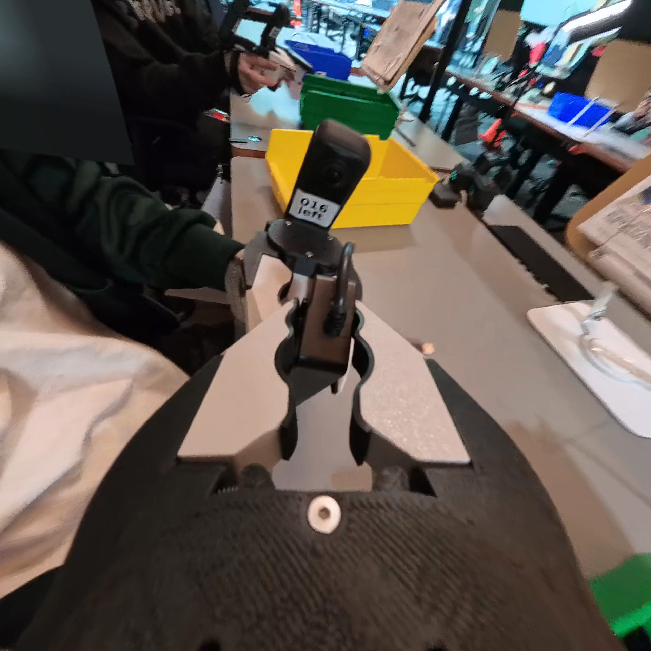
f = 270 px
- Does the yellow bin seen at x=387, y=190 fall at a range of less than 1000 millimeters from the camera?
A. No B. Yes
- B. Yes
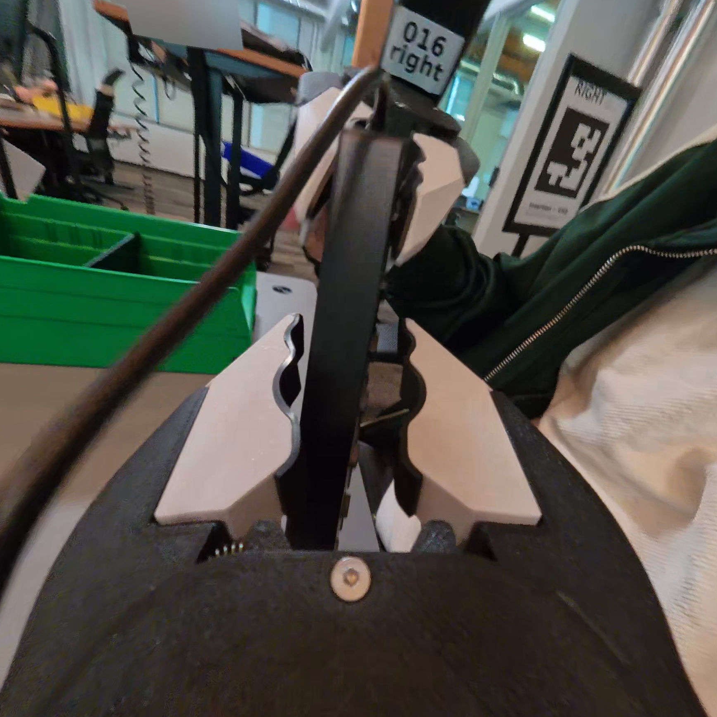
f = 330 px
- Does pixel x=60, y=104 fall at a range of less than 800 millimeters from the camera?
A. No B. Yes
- A. No
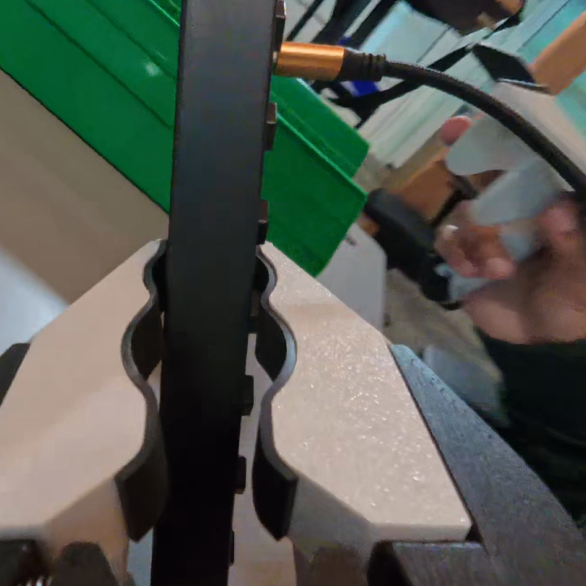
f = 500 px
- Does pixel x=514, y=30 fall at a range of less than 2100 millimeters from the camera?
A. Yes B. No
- B. No
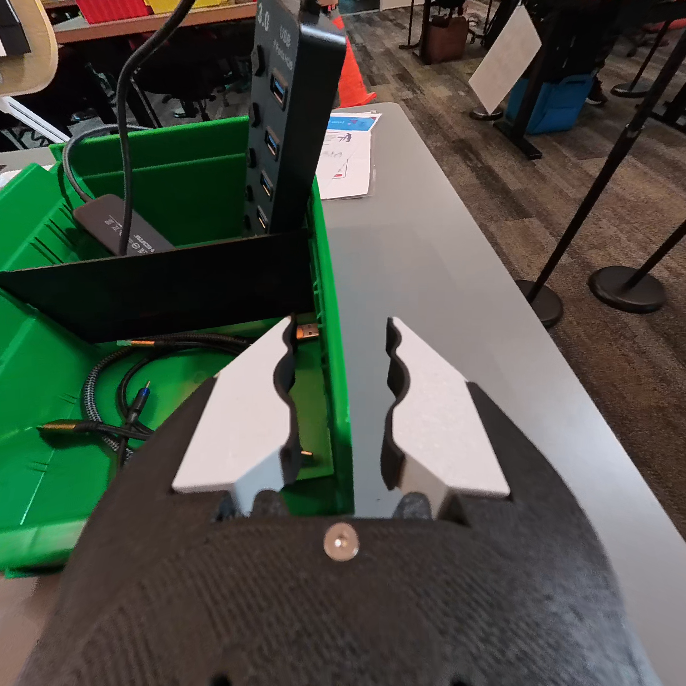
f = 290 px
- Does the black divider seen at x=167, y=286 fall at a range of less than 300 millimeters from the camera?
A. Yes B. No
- A. Yes
